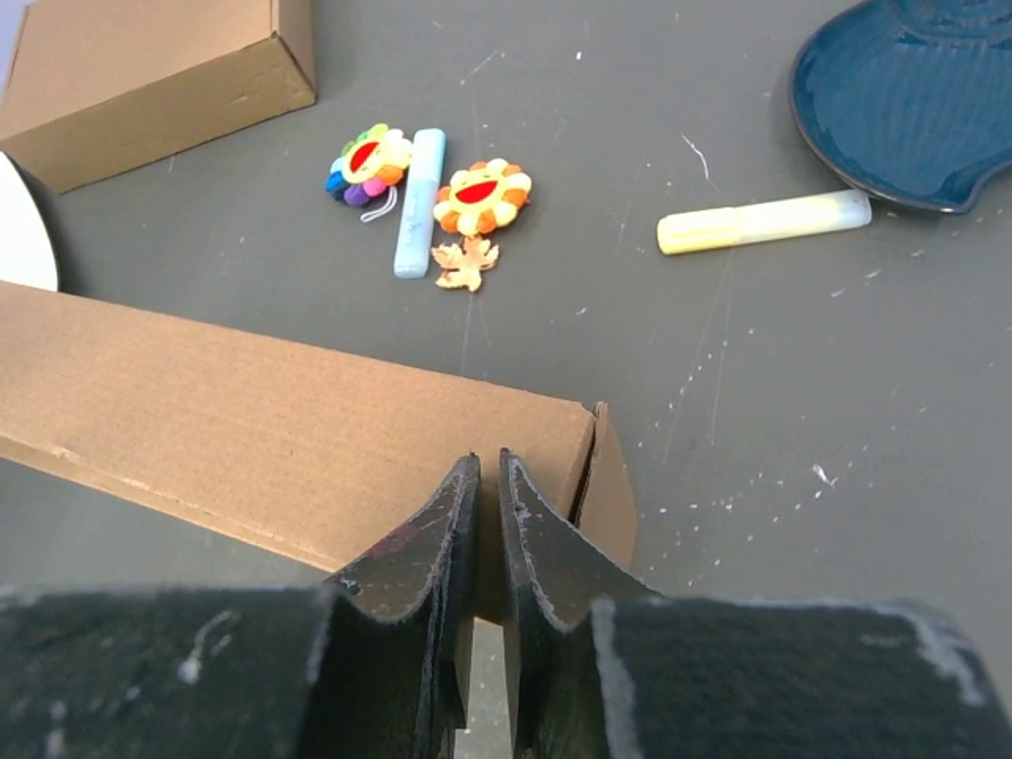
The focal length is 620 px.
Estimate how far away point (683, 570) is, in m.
0.312
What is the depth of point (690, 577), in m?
0.310
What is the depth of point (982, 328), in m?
0.321
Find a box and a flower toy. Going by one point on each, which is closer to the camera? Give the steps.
Box: pixel (120, 86), depth ≈ 48.7 cm
Flower toy: pixel (483, 198), depth ≈ 40.7 cm
Depths: 40.7 < 48.7
Answer: flower toy
